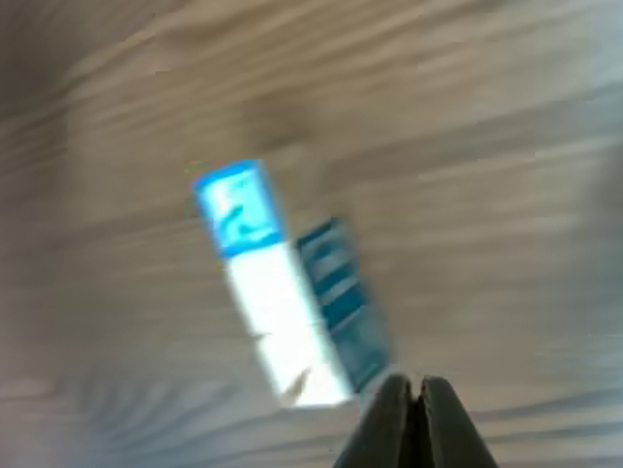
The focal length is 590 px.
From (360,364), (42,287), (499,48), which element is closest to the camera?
(499,48)

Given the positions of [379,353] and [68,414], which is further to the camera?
[68,414]

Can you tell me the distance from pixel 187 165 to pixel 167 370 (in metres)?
0.124

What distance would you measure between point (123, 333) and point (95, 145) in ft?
0.352

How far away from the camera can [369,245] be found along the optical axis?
8.50 inches

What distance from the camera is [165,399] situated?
346 millimetres

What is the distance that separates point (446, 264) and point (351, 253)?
0.129ft

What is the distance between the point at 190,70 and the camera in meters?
0.243

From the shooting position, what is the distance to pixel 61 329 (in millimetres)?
394

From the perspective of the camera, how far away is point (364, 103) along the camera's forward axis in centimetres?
19.5

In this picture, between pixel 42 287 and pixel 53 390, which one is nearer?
pixel 42 287

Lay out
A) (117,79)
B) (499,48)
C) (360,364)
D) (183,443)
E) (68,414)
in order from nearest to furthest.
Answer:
(499,48)
(360,364)
(117,79)
(183,443)
(68,414)

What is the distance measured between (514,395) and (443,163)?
84mm

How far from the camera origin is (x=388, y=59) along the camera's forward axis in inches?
7.24

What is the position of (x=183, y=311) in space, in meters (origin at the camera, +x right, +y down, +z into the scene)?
(-0.060, 0.037, 0.305)

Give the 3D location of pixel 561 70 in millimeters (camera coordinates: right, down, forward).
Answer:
(68, -44, 150)

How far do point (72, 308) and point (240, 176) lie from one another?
0.709ft

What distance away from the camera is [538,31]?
151 millimetres

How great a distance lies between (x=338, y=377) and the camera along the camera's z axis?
0.209 meters

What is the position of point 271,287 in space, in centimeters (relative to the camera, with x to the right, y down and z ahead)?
(-1.3, 1.8, 21.0)

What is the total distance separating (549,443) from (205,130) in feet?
0.576

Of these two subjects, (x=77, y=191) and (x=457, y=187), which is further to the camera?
(x=77, y=191)

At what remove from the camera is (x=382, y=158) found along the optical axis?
0.199 m
